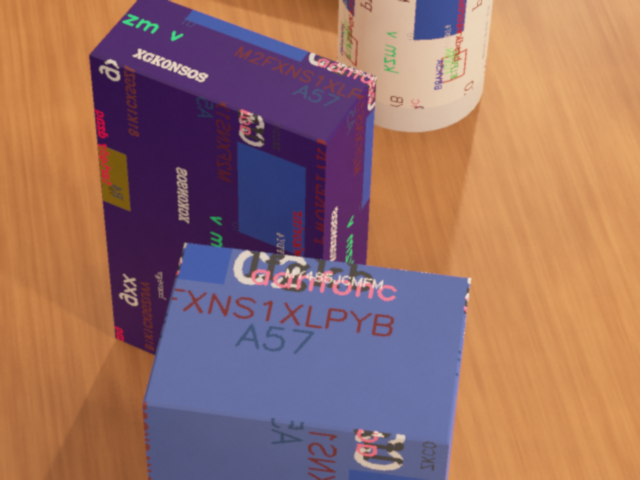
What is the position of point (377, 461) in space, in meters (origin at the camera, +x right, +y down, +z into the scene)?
(0.017, 0.065, 0.582)

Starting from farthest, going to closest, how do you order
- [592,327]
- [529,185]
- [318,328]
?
[529,185] > [592,327] > [318,328]

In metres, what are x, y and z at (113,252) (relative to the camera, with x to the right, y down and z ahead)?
(-0.081, 0.005, 0.773)

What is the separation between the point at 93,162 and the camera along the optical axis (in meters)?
0.883

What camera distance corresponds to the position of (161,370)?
586 millimetres

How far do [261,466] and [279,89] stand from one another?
0.498 feet

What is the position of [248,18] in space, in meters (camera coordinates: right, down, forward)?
(-0.034, -0.106, 0.949)

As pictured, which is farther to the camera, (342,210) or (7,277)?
(7,277)

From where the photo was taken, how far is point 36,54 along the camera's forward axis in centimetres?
92.9

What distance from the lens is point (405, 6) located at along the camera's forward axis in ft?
2.768

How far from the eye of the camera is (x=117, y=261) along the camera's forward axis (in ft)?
2.545

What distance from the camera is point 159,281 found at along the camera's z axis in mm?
771

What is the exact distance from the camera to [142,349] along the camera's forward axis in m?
0.810

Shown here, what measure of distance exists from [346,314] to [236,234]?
0.437 feet

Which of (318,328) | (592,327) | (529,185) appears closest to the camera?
(318,328)

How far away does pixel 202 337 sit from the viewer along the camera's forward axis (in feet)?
1.952

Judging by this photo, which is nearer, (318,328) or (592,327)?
(318,328)

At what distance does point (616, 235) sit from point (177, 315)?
0.311 m

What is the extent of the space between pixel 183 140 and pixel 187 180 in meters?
0.020

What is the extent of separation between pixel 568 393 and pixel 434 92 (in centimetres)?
16.0

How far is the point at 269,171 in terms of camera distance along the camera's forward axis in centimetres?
69.3

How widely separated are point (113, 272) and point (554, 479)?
19.1cm

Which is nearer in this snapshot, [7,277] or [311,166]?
[311,166]
